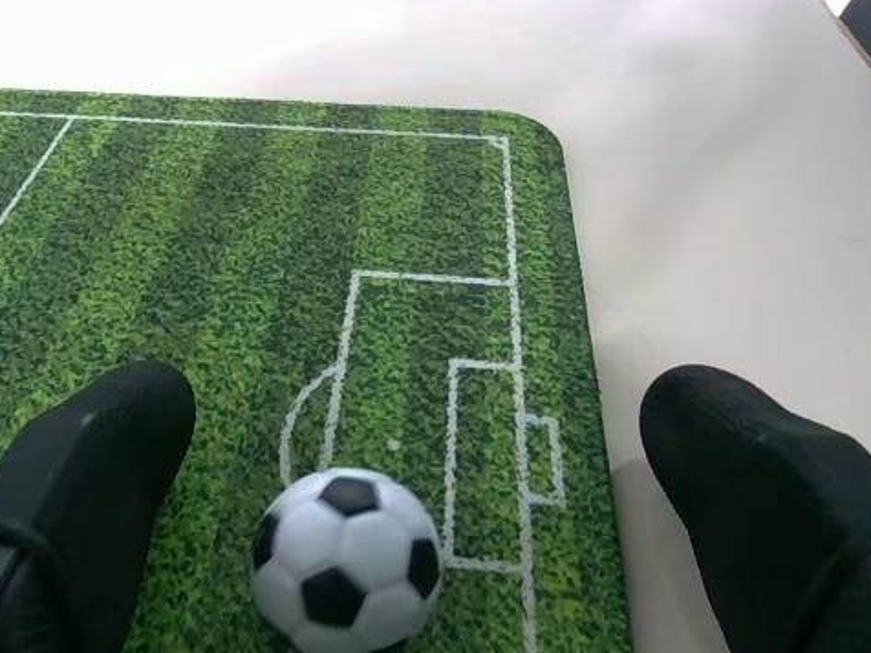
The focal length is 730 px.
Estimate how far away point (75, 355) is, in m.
0.123
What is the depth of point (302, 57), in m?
0.204
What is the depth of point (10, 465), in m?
0.072
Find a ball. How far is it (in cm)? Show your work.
Pixel: (344, 544)
Opposite edges: (253, 567), (441, 567)
Apparent span = 441 - 253 = 188 px
Real span ≈ 2.1 cm
Depth = focal length · real span / apparent span = 730 · 2.1 / 188 = 8.2 cm
